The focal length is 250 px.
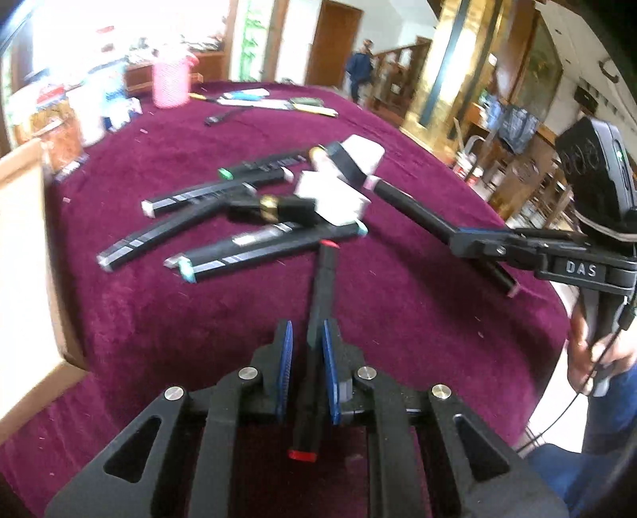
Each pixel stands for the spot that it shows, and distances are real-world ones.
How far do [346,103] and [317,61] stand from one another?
435.6 centimetres

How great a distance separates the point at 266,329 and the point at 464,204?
33.8 centimetres

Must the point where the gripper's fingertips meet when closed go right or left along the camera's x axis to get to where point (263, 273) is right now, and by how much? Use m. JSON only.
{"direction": "left", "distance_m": 0.030}

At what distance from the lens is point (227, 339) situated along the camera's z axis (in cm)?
13.6

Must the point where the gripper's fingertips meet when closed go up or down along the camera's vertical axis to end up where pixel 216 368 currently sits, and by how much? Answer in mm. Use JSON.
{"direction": "down", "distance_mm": 25}

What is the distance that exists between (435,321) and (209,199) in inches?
8.27

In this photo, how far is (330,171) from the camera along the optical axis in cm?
24.6

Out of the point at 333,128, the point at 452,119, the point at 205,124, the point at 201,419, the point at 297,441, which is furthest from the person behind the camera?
the point at 452,119

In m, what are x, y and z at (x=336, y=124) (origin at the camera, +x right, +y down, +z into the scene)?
(0.059, -0.266, 0.420)

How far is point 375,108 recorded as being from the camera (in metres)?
2.754

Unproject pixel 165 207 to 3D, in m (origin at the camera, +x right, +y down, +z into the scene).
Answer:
(-0.120, -0.047, 0.182)

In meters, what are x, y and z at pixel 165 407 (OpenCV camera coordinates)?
(-0.044, 0.045, 0.057)

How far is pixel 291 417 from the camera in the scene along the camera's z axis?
112 millimetres

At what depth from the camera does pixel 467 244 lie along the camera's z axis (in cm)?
14.2

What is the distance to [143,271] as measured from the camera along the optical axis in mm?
152

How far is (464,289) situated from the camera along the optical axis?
0.641ft

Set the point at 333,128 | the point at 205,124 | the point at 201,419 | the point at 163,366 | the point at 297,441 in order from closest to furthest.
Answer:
1. the point at 201,419
2. the point at 297,441
3. the point at 163,366
4. the point at 205,124
5. the point at 333,128

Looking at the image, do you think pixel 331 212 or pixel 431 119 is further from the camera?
pixel 431 119

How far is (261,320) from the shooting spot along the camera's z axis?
14.8 cm

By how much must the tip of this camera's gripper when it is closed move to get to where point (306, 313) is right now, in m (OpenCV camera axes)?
(0.000, -0.001, 0.026)

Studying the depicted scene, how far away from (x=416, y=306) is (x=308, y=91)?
684 millimetres

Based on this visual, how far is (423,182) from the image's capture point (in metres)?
0.321

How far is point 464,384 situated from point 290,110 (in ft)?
1.710

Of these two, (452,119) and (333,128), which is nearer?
(333,128)

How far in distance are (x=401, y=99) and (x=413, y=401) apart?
365.5 cm

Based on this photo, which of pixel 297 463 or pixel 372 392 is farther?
pixel 297 463

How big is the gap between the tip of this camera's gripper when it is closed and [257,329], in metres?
0.033
